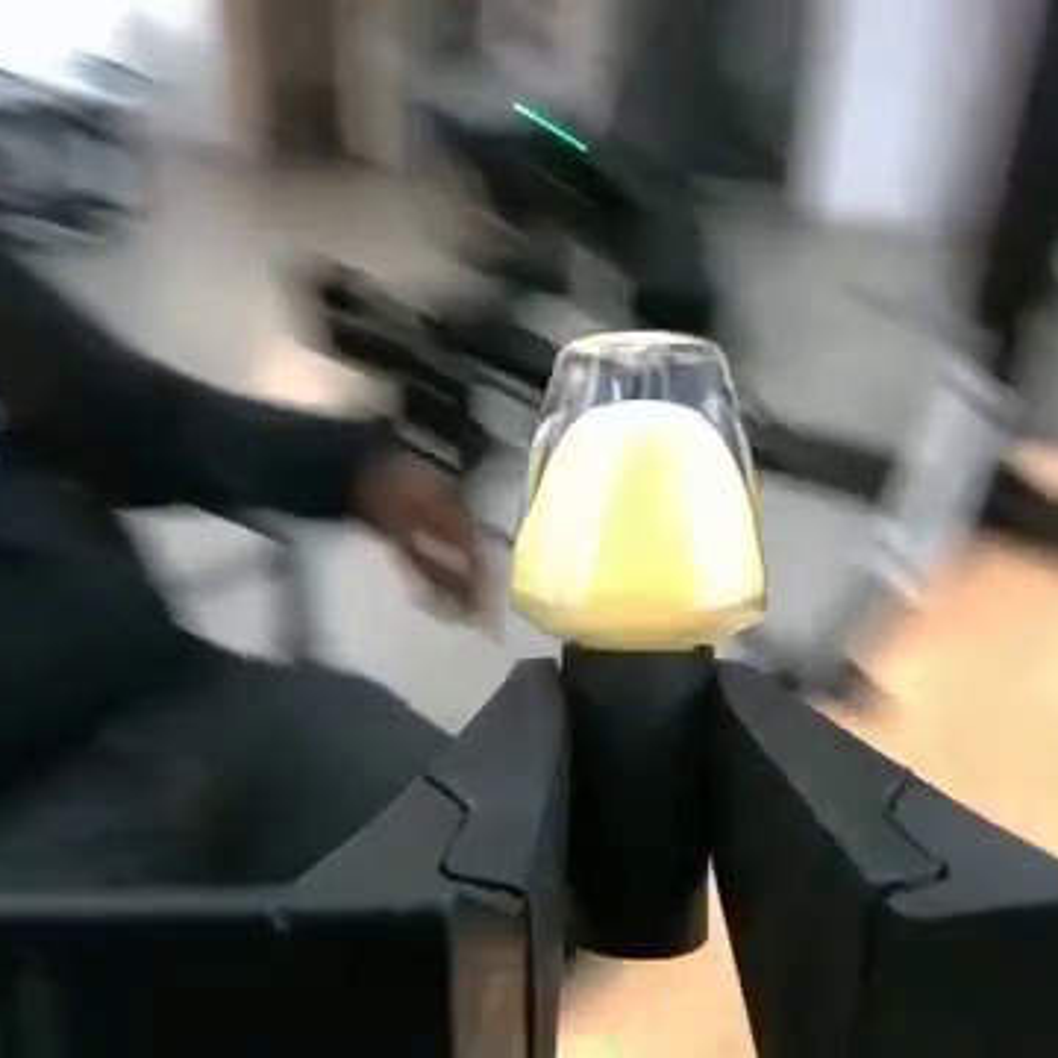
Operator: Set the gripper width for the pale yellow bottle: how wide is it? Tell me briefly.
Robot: Somewhere near 2.5 centimeters.
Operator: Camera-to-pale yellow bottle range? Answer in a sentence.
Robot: It's 9.4 centimeters away.
